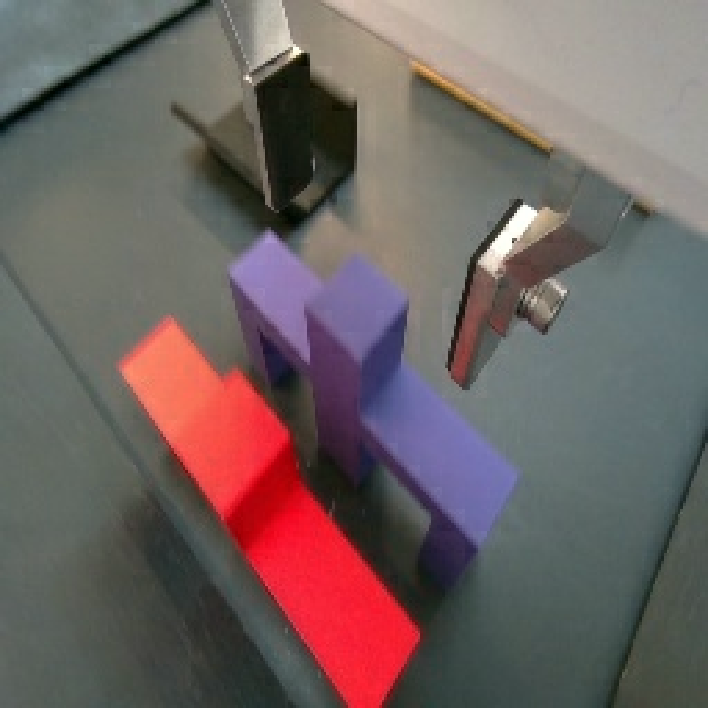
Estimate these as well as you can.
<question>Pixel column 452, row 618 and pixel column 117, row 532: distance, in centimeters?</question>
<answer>About 16.9 centimeters</answer>
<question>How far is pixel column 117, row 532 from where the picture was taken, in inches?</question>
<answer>About 8.2 inches</answer>
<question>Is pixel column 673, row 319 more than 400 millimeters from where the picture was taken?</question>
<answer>No</answer>
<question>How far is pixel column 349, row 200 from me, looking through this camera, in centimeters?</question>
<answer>About 34.2 centimeters</answer>
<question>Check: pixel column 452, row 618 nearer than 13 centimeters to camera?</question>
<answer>No</answer>
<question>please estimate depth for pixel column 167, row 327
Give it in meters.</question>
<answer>About 0.210 meters</answer>
